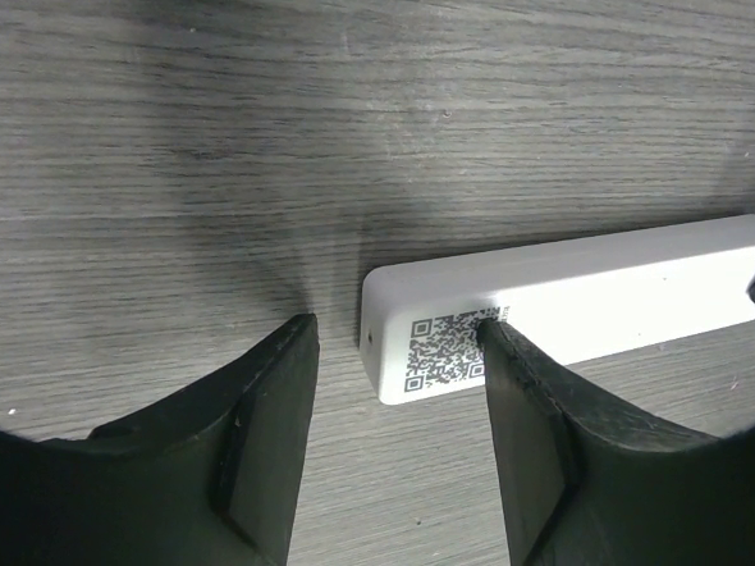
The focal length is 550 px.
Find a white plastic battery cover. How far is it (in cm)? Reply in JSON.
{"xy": [602, 296], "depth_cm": 15.9}
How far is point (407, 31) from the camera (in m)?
0.118
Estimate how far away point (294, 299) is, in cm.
14.7
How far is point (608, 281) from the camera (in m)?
0.157
